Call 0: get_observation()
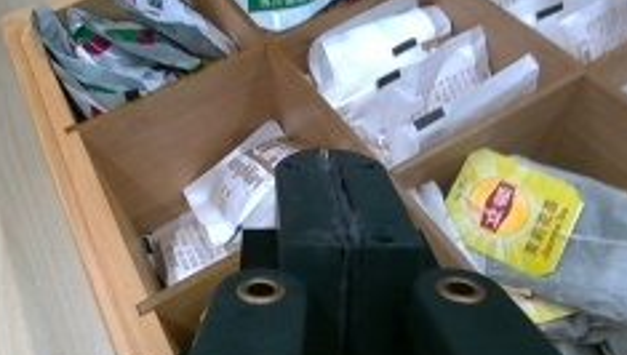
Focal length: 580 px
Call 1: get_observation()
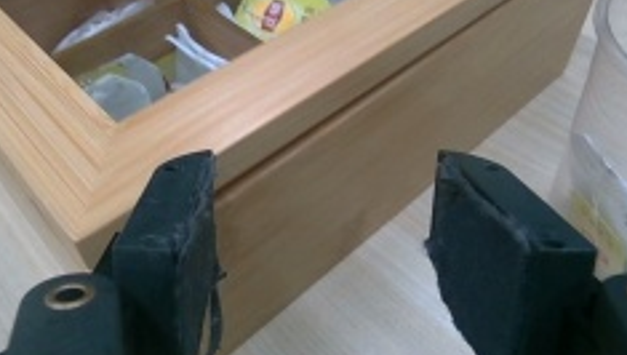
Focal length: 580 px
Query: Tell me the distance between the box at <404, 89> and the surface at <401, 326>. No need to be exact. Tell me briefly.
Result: Estimated: 8 cm.
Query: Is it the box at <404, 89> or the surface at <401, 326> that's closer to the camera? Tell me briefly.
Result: The box at <404, 89>, I think.
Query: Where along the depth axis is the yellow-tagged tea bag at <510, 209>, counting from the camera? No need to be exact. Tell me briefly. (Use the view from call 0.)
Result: Maybe 16 cm.
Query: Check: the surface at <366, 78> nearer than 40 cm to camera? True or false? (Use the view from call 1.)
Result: true
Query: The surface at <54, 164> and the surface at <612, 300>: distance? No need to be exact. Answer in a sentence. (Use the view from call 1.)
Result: That's roughly 11 cm.
